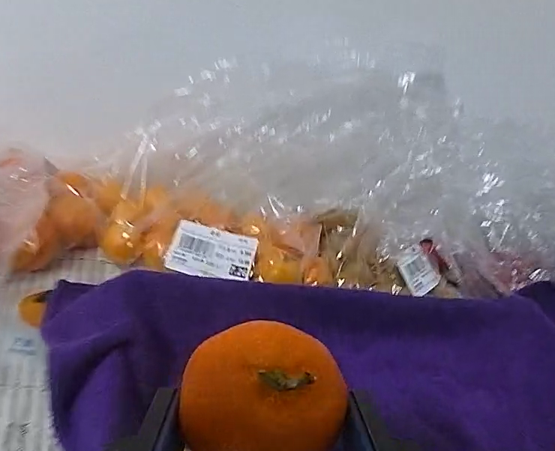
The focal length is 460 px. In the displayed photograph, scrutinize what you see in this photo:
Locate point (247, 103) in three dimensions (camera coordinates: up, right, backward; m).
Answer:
(0.094, -0.022, -0.344)

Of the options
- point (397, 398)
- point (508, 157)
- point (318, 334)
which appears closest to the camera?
point (397, 398)

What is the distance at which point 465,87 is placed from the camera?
1.400 feet

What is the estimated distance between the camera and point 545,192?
1.146 ft

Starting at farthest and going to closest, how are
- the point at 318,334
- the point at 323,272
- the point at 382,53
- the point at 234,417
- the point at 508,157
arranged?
the point at 382,53, the point at 508,157, the point at 323,272, the point at 318,334, the point at 234,417

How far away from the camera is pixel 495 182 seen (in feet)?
1.23

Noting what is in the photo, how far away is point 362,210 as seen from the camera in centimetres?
36.6

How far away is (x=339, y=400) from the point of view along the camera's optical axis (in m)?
0.11

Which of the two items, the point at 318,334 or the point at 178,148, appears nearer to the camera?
the point at 318,334

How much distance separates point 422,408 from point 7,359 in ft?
0.81

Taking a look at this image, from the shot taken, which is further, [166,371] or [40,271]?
[40,271]

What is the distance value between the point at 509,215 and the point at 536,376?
145mm

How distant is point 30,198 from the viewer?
0.27 meters

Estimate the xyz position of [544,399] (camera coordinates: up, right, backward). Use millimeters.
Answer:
(-123, 202, -284)

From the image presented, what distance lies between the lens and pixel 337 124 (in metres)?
0.37

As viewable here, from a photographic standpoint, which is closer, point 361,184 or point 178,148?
point 178,148

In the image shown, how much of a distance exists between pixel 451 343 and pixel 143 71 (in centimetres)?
31.6

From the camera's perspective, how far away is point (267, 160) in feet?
1.16

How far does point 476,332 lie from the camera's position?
321 mm

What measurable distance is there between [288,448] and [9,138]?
1.165ft

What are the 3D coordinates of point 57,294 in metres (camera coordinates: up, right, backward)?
(-0.039, -0.132, -0.252)

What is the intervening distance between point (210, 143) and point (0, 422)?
0.781 ft

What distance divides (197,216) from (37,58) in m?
0.19
